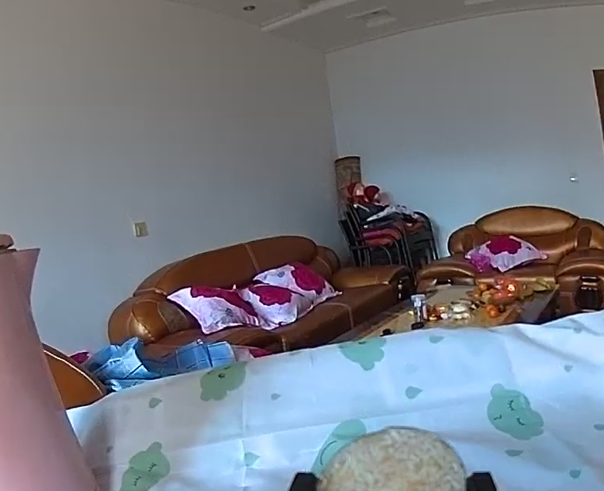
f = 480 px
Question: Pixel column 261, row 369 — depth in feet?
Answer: 1.4 ft

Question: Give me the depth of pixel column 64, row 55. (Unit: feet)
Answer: 8.4 ft

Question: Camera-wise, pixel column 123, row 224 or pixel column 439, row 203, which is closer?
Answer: Pixel column 123, row 224

